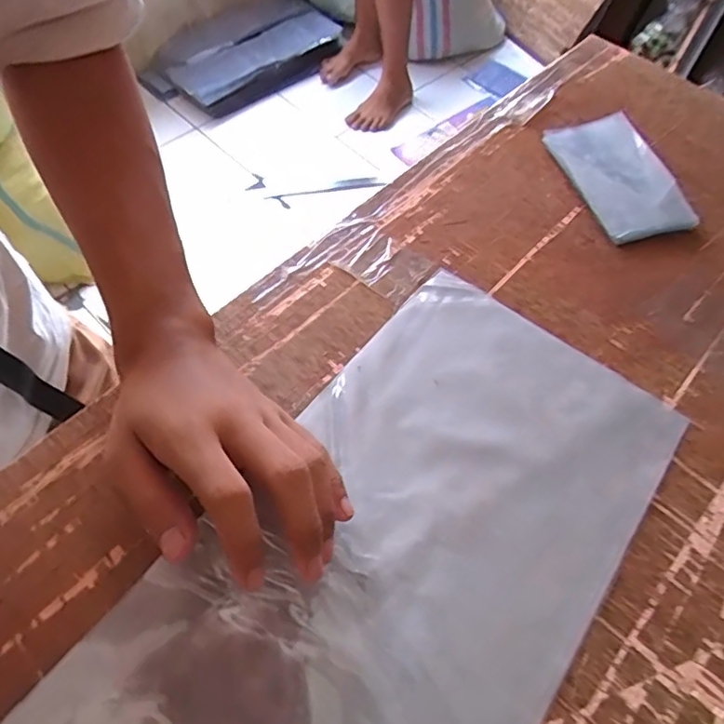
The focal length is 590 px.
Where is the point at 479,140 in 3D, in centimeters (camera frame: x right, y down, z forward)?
(10.1, -19.0, 50.7)

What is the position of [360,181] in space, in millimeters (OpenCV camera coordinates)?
(-5, -646, 2102)

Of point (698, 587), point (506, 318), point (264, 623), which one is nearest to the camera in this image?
point (264, 623)

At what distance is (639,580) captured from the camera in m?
0.317

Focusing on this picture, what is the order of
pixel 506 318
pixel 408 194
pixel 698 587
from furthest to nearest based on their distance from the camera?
1. pixel 408 194
2. pixel 506 318
3. pixel 698 587

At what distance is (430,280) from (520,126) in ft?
0.655

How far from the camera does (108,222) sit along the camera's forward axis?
0.330m

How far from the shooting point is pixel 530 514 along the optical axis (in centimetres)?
32.4

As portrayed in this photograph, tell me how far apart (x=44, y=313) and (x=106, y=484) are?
0.283 metres

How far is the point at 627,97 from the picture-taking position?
54.9 centimetres

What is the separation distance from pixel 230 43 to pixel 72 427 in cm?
233.4

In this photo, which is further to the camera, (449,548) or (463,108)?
(463,108)

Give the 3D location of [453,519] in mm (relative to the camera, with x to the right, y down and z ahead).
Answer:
(50, 86, 320)

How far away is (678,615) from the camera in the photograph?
0.309m

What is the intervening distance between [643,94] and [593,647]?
1.636ft

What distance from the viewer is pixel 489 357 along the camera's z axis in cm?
38.4

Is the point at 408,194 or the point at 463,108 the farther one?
the point at 463,108

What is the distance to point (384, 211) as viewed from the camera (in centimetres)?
45.9

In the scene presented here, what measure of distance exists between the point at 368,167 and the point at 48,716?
2.044m

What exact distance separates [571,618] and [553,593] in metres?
0.015

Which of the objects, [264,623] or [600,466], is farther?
[600,466]

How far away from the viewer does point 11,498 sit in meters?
0.321

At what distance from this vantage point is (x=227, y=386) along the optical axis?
30.6 centimetres
